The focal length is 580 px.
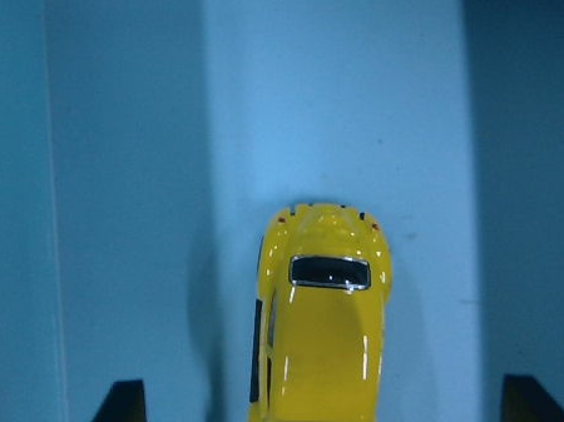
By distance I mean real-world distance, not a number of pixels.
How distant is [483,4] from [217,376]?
174 millimetres

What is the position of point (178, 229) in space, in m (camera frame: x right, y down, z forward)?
(-0.038, 0.007, 0.216)

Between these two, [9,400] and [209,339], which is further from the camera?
[209,339]

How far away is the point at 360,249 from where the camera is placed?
195mm

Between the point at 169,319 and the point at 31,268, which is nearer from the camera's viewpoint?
the point at 31,268

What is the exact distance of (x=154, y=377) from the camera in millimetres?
220

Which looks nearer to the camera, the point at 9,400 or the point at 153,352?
the point at 9,400

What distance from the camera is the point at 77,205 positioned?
21.3 cm

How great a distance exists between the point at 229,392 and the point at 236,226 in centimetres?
6.3

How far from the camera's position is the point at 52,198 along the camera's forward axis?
0.694 ft

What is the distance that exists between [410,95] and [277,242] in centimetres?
7.7

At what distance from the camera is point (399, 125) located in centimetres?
21.9

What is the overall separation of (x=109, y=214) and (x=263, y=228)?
57 millimetres

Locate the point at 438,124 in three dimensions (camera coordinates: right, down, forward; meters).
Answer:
(0.060, -0.033, 0.220)

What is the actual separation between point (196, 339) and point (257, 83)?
9.9 centimetres

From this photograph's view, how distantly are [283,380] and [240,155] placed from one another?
0.268ft

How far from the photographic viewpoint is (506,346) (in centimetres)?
22.7

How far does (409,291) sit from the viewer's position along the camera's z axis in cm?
22.4

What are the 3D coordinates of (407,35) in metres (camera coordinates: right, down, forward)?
(0.048, -0.067, 0.217)

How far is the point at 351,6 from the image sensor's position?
8.49 inches

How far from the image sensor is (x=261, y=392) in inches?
7.90
